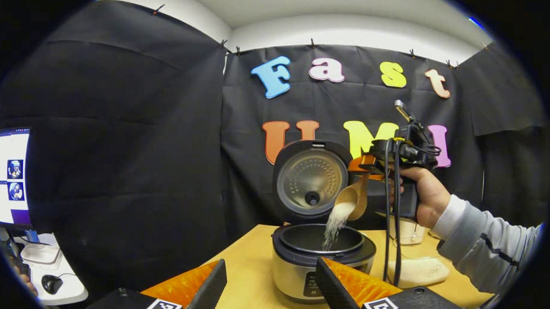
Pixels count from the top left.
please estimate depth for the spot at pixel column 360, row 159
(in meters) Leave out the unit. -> 0.331
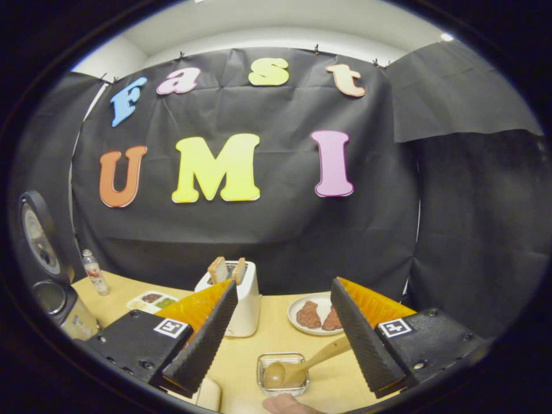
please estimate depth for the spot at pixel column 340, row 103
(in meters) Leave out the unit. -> 0.712
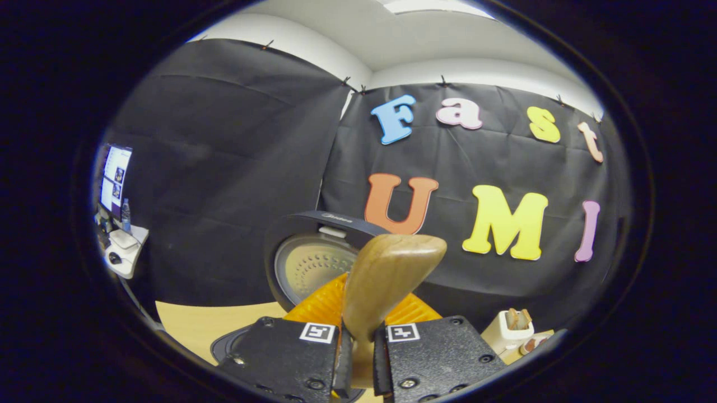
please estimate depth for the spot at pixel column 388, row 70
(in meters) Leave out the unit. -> 1.433
